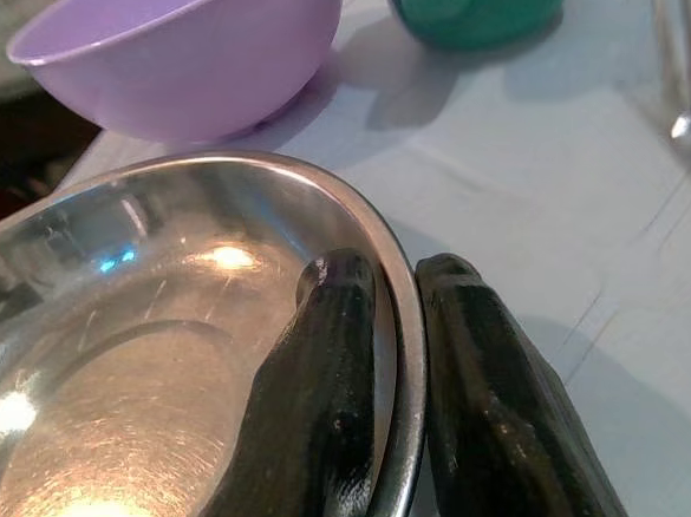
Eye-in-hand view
Operator: What depth would a depth sensor at the camera report for the steel plate @ (155, 358)?
Robot: approximately 14.1cm
Operator: Say the depth of the spot at pixel (220, 79).
Robot: approximately 15.9cm
Operator: How far is the spot at pixel (613, 31) from where the picture was taken?
Robot: approximately 16.9cm
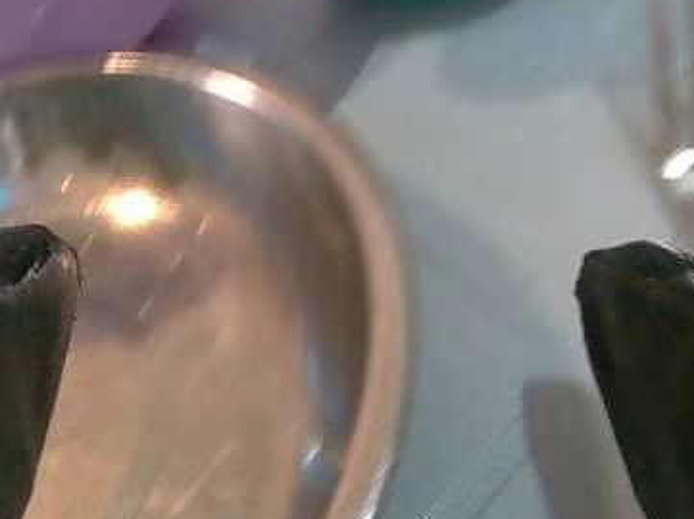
Operator: What depth would a depth sensor at the camera report for the spot at pixel (514, 133)?
Robot: approximately 16.3cm
Operator: Say the depth of the spot at pixel (250, 158).
Robot: approximately 15.0cm
Operator: How far is the spot at pixel (362, 223) from where the picture was taken?
Robot: approximately 12.6cm
